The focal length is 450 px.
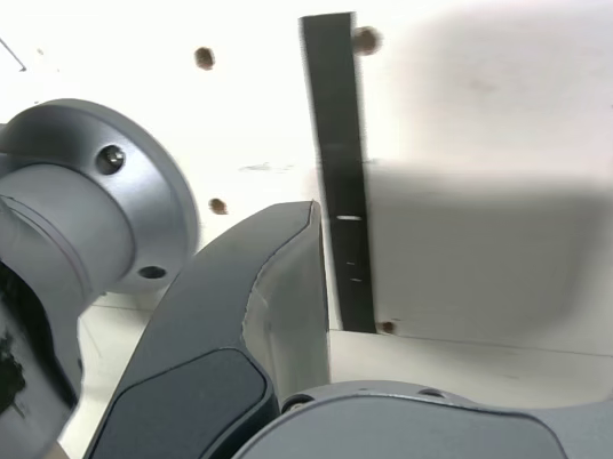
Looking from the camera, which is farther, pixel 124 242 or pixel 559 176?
pixel 124 242

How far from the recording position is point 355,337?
9.25 inches

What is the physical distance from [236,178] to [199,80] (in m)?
0.044

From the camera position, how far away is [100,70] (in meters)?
0.193

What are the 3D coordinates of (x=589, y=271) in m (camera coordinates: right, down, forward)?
(0.117, 0.017, 0.181)

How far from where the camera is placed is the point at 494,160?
6.62 inches

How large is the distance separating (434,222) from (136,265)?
142mm

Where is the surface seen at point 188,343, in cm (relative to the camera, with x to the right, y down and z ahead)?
(-2.0, 2.0, 7.6)

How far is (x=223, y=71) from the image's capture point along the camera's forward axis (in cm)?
17.9

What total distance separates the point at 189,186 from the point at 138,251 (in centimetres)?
3.9

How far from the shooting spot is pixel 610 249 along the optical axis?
0.173 meters

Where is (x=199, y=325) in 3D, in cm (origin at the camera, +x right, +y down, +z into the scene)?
(-1.9, 1.7, 7.9)

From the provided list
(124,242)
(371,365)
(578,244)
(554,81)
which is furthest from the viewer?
(371,365)

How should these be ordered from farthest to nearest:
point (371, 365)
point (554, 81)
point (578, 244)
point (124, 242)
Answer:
point (371, 365), point (124, 242), point (578, 244), point (554, 81)

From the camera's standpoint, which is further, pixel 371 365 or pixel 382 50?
pixel 371 365

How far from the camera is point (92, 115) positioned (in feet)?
0.634

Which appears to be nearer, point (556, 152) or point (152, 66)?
point (556, 152)

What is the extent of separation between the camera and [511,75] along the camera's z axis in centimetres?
15.2

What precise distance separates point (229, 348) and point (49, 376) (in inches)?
5.27

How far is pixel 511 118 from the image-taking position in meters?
0.159

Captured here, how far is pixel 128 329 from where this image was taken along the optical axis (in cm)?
28.5

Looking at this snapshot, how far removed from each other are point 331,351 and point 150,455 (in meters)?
0.191
